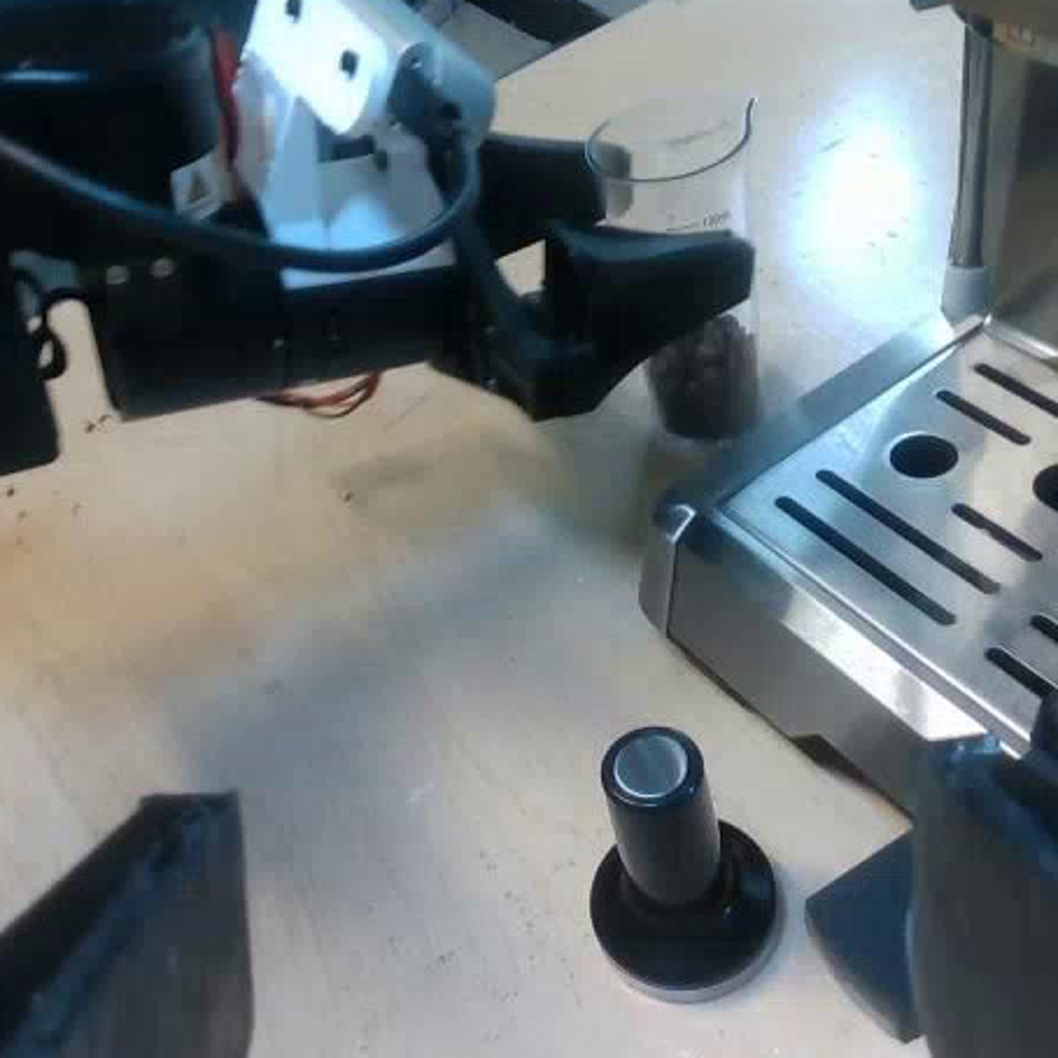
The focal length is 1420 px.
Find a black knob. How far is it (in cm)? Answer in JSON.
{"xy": [676, 865], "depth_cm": 34.9}
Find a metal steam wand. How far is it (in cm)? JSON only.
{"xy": [968, 154], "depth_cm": 38.8}
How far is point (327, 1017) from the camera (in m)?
0.39
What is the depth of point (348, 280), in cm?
39.2
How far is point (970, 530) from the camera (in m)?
0.39
